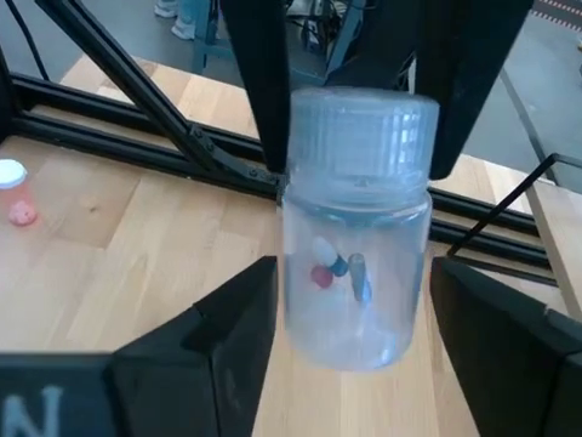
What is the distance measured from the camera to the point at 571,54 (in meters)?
3.160

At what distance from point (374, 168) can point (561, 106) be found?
3.133m

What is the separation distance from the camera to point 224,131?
1.606 feet

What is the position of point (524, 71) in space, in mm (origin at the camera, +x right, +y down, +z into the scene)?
(1695, -1069, 2696)

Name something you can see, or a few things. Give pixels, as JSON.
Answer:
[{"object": "clear bottle", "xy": [353, 243]}]

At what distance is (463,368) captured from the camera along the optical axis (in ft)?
0.281

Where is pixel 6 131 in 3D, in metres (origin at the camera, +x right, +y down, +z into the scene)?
(-0.302, -0.092, 0.430)

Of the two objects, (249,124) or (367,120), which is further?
(249,124)

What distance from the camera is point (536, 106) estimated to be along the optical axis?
241.2 centimetres

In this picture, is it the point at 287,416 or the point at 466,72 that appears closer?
the point at 466,72

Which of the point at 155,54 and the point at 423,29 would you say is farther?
the point at 155,54

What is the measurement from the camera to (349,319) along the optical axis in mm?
86

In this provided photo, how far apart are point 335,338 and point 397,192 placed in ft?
0.119

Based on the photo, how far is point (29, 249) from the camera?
362 millimetres

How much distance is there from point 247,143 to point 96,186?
0.175 metres

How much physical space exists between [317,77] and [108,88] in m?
1.313

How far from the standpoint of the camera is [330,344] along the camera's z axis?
0.088 m

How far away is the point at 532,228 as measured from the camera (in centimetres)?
52.0
